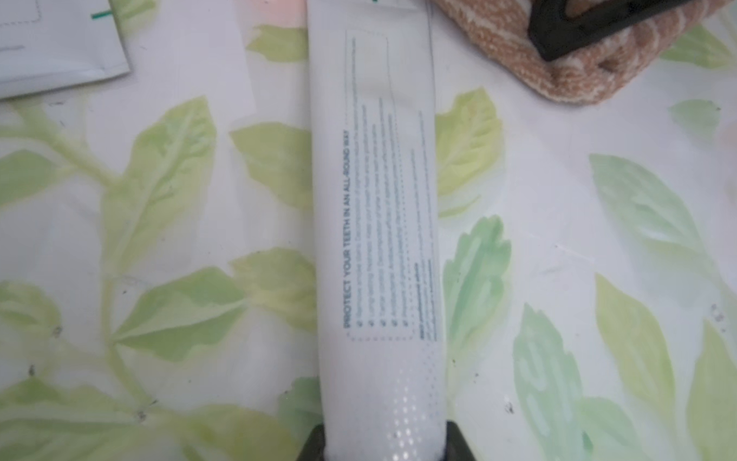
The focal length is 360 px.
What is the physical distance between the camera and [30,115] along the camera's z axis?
12.6 cm

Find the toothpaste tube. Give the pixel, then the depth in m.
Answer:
(377, 207), 0.098 m

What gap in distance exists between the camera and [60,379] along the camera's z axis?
10.6 cm

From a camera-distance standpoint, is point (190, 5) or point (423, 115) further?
point (190, 5)

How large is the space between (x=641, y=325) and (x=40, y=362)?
0.185 metres

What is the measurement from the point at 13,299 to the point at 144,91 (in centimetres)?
7.1

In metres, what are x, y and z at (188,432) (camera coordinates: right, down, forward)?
(-0.050, 0.053, 0.104)

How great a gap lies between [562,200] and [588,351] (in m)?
0.049

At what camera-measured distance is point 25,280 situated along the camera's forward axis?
0.370 ft

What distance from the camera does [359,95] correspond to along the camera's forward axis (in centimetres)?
11.5

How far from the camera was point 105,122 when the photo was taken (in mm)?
126

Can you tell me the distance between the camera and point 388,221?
0.317ft

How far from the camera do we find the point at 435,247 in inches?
3.91

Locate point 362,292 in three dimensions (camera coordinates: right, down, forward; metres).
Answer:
(-0.001, 0.014, 0.089)

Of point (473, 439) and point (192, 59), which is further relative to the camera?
point (192, 59)

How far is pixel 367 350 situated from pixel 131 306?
7.5cm

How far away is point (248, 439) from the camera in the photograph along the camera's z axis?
0.103 meters
